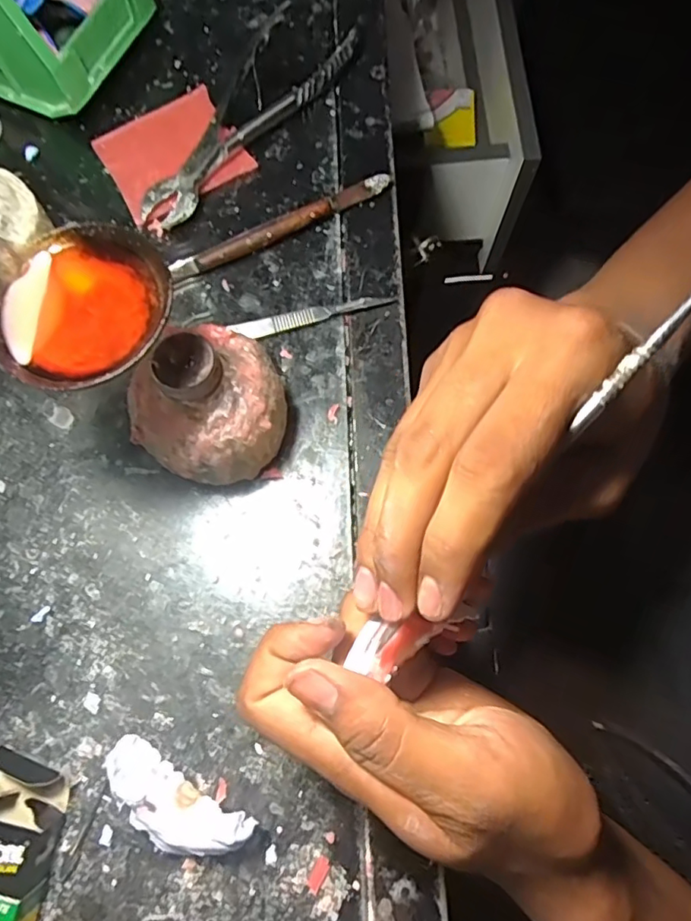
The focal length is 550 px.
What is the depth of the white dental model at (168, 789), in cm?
24.5
